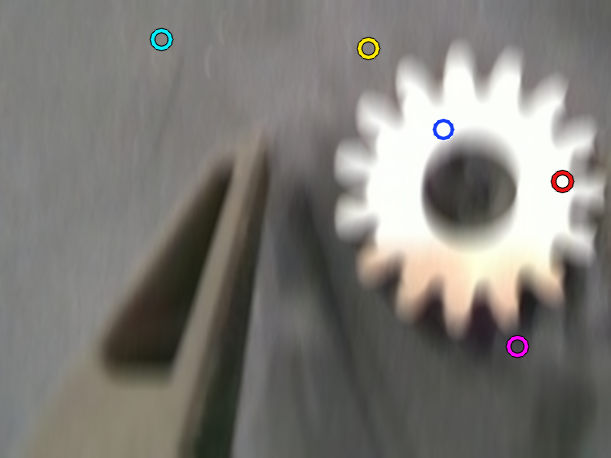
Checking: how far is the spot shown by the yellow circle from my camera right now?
13.7 cm.
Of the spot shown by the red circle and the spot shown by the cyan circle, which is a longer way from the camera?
The spot shown by the cyan circle.
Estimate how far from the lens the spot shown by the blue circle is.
11.2 cm.
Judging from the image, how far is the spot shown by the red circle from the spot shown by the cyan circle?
7.8 cm.
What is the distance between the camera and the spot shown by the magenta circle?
14.0 cm.
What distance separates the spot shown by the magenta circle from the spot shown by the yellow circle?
6.4 cm.
